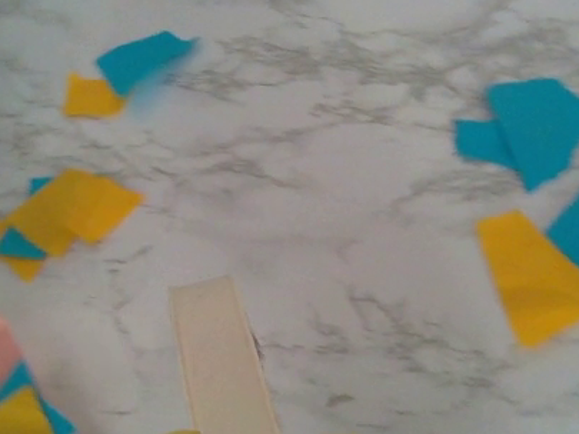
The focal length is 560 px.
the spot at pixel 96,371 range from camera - 0.307 meters
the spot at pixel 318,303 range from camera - 0.316 meters
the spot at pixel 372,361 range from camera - 0.297 meters
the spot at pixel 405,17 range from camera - 0.423 meters
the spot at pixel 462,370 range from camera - 0.290 meters
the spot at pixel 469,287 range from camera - 0.313 meters
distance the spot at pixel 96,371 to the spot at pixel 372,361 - 0.153 meters
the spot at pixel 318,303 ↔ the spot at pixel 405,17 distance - 0.232 meters
